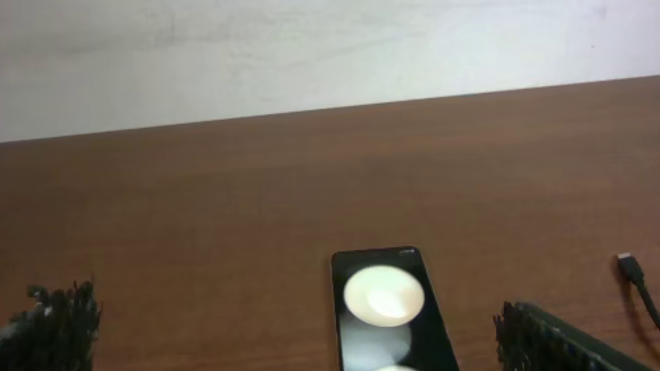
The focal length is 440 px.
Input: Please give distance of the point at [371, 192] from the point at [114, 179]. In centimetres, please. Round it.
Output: 30
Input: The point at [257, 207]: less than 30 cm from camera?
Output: no
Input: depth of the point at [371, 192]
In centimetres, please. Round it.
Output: 44
